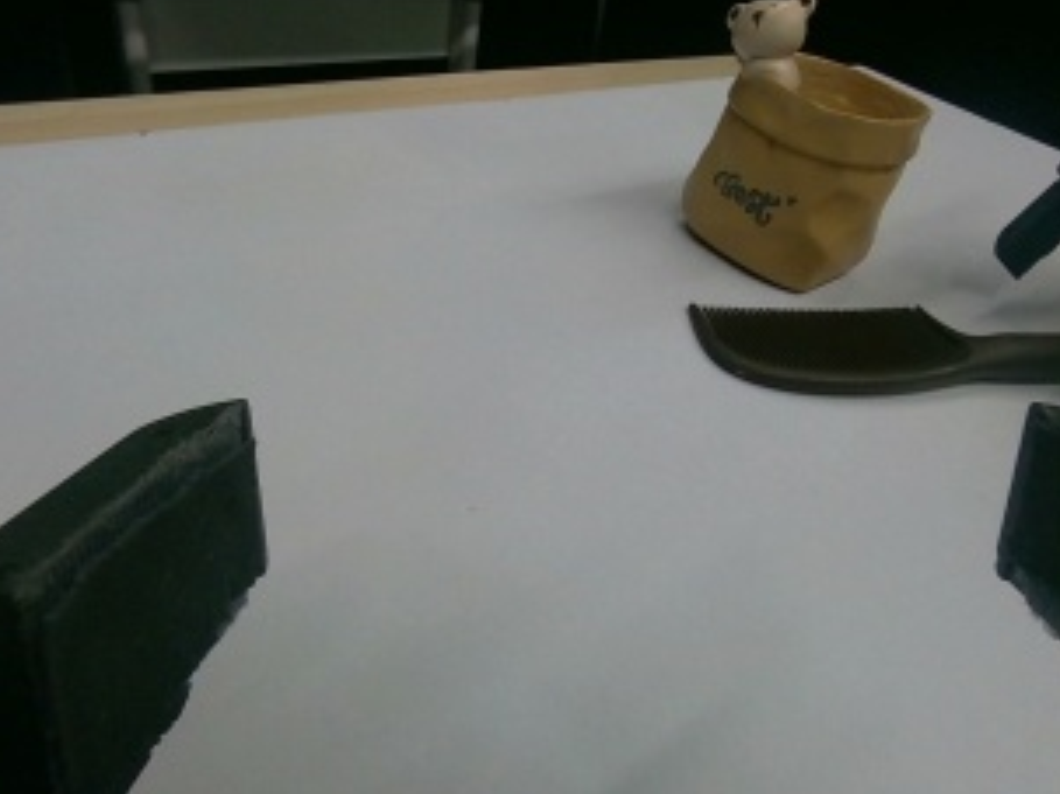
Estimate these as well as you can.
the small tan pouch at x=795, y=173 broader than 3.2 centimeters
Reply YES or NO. YES
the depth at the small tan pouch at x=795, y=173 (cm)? 29.6
